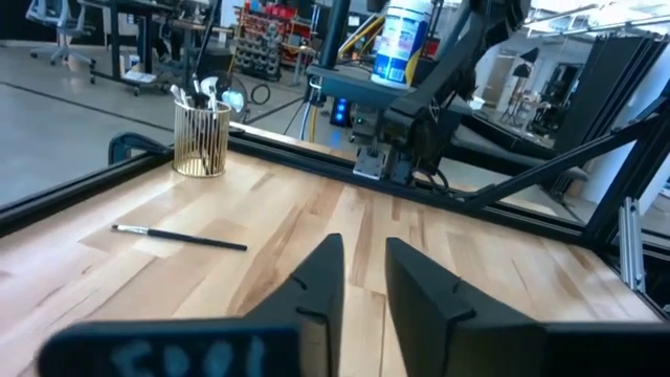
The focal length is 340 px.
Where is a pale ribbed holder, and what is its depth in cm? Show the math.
Location: (201, 125)
Edge pixels: (200, 176), (202, 109)
Size in the image = √((202 - 200)² + (176 - 109)²) = 67 px
Actual size ≈ 9.9 cm
Distance = focal length · actual size / size in the image = 340 · 9.9 / 67 = 50.2 cm
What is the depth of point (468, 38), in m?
0.582
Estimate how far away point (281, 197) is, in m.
0.506
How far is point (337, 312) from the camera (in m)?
0.079
